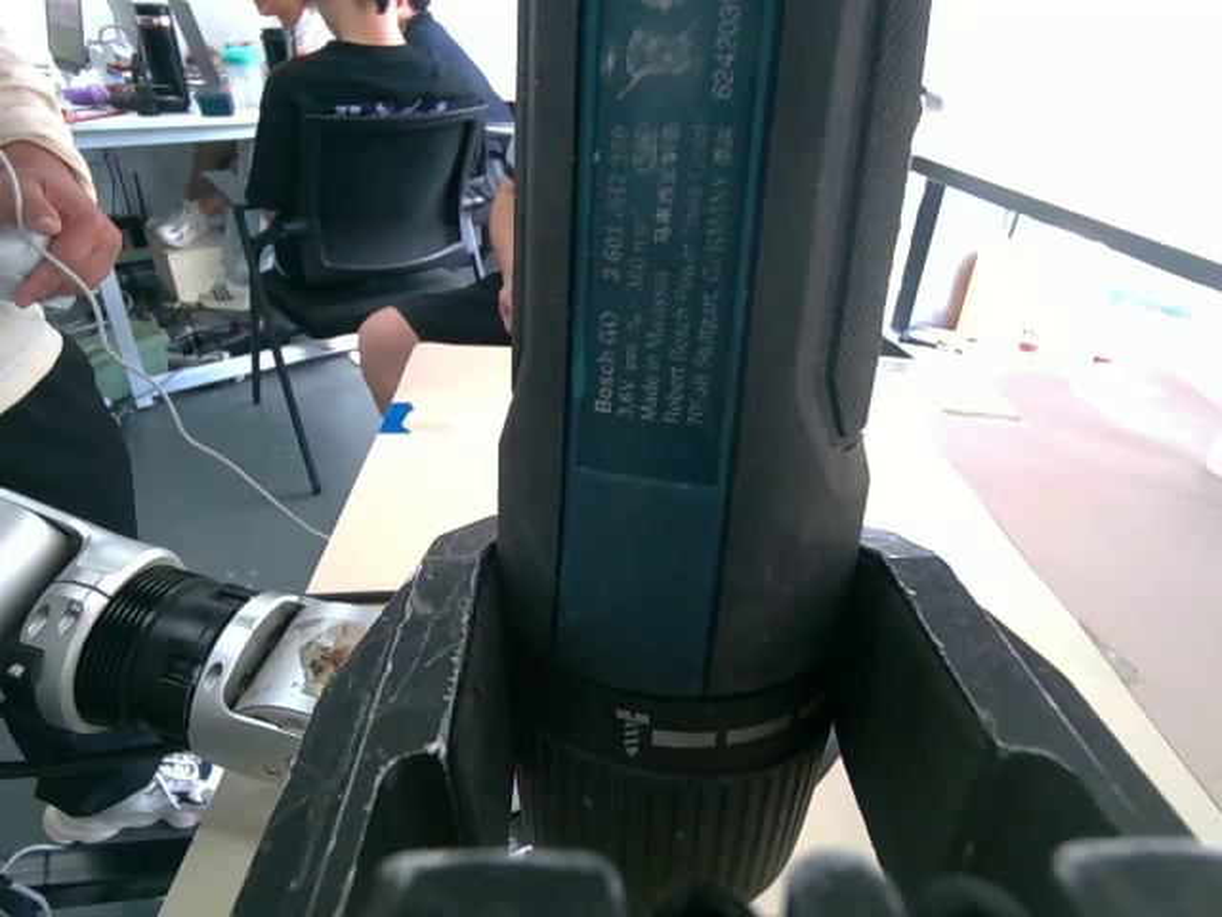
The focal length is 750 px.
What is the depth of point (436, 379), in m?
0.582
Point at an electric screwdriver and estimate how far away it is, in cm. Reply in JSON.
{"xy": [715, 148], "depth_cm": 5.8}
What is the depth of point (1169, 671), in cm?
35.7
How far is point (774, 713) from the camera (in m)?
0.073
